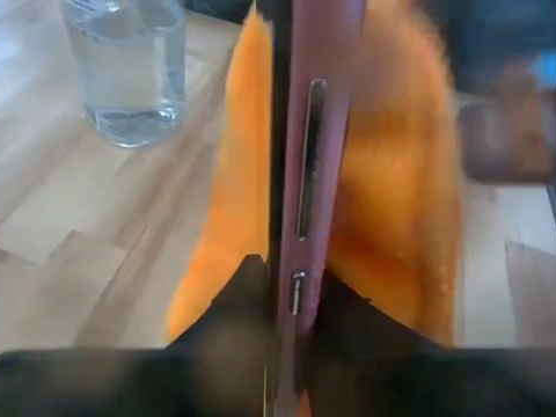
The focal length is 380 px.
Input: Is the separation between the spot at pixel (172, 19) and the camera under 6.7 in? (yes/no)
Output: No
Input: From this vantage point, how far off is the spot at pixel (67, 74)? Reply in plain English.
Output: Looks like 14.5 in.
Input: Estimate depth: the spot at pixel (125, 103). Reply in plain English.
Output: I'd estimate 11.7 in.
Input: Which is closer to the camera if you compare the spot at pixel (522, 291) and the spot at pixel (48, 251)? Reply in plain English.
Output: The spot at pixel (48, 251), I think.
